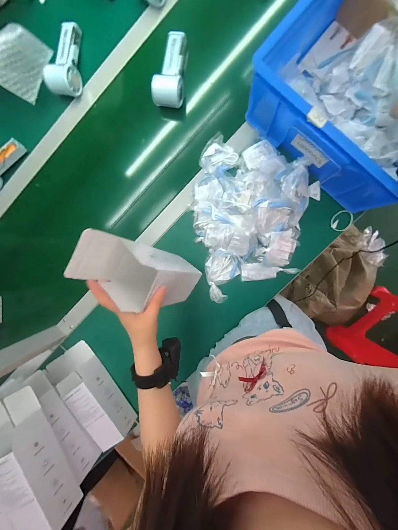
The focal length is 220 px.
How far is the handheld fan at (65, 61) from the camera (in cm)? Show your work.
Endpoints: (62, 22), (62, 96)
Real size ~ 17.3 cm
Apparent size = 96 - 22 = 74 px
Distance = focal length * real size / apparent size = 220 * 17.3 / 74 = 51.4 cm
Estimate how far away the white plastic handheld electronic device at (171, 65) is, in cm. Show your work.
Endpoints: (170, 31), (166, 108)
Real size ~ 17.5 cm
Apparent size = sqrt((170 - 166)**2 + (108 - 31)**2) = 77 px
Distance = focal length * real size / apparent size = 220 * 17.5 / 77 = 50.0 cm
